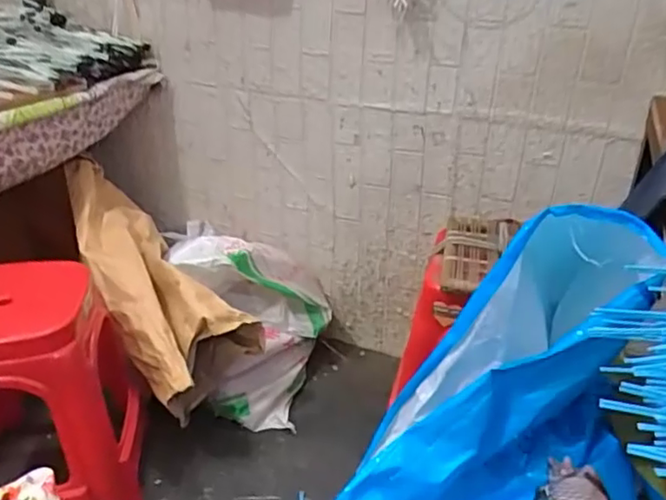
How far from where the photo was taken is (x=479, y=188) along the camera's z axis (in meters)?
1.43

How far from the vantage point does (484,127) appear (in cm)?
138.6

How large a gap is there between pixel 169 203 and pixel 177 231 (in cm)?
8.7

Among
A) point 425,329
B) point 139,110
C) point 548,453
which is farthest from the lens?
point 139,110

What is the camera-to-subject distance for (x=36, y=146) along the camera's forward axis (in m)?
1.25

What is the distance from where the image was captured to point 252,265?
1.47 metres

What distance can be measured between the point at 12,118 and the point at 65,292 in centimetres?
38.8

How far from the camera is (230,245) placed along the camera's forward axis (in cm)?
147.6

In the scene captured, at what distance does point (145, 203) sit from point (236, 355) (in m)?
0.64

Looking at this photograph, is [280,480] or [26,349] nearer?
[26,349]

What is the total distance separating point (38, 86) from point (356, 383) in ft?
3.49

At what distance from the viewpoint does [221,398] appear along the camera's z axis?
1.40 metres

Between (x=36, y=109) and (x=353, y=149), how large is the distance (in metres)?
0.71

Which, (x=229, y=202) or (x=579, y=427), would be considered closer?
(x=579, y=427)

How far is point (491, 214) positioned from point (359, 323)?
531 millimetres

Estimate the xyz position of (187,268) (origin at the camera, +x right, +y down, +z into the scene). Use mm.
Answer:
(-342, 44, 1377)

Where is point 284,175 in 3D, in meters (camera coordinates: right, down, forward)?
(-0.128, -0.196, 1.558)

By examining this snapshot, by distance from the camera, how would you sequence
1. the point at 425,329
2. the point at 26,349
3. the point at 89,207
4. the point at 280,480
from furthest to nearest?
the point at 89,207 → the point at 280,480 → the point at 425,329 → the point at 26,349

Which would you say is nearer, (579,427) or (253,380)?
(579,427)

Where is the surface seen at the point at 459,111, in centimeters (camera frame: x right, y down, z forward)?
(29.7, -32.4, 139.2)

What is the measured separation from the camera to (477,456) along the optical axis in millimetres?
581

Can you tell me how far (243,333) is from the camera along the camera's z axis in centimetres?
131.4

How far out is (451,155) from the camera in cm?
140.4
